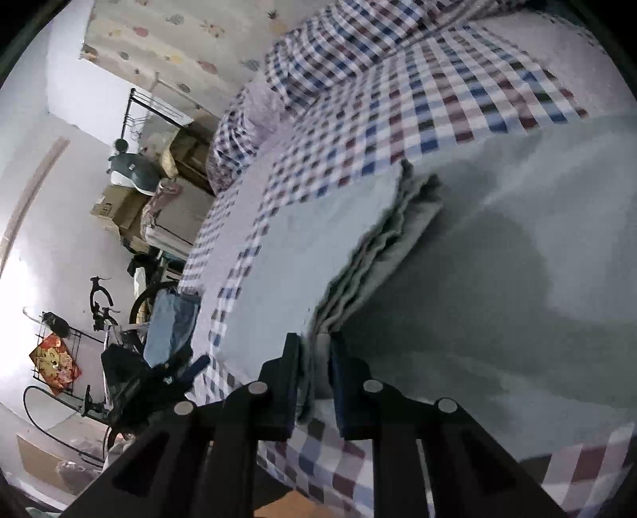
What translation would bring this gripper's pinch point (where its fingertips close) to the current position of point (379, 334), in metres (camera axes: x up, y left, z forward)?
(-0.010, -0.052, 0.065)

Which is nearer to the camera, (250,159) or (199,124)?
(250,159)

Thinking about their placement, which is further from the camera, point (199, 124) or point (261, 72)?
point (199, 124)

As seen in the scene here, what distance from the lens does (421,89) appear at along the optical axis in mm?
292

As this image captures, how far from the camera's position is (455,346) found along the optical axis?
0.480ft

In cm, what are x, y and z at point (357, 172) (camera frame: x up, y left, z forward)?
(14.9, -6.1, 32.7)

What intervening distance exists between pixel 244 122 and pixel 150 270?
1353mm

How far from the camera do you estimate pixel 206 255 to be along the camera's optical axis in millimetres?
758

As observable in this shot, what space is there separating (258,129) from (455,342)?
913mm

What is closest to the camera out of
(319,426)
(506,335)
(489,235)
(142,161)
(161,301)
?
(506,335)

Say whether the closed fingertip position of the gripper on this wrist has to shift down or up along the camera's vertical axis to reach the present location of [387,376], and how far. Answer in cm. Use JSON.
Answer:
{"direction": "down", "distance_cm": 4.0}

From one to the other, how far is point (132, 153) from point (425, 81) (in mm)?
1900

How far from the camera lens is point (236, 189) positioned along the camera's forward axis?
849 mm

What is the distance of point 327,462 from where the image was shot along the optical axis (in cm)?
16.7

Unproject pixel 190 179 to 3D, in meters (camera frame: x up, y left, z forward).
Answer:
(0.636, 0.807, 1.369)

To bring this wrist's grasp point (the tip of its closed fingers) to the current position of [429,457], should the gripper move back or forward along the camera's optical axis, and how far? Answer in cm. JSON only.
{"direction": "back", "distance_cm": 7.4}

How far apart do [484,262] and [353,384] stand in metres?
0.14

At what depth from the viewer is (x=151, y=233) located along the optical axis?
1.22 metres

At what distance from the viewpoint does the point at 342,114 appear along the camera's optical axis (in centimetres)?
46.5

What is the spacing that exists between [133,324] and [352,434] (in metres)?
1.66

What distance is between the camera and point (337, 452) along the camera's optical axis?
0.17 meters

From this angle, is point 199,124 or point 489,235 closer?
point 489,235

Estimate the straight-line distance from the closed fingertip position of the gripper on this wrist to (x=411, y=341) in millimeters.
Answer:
85

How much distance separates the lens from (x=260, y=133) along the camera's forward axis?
2.581 feet

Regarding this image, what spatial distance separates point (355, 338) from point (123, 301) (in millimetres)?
1972

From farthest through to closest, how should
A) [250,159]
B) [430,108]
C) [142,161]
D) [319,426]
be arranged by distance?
[142,161] > [250,159] > [430,108] > [319,426]

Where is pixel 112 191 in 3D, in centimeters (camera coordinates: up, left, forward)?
(62.4, 148.3, 127.1)
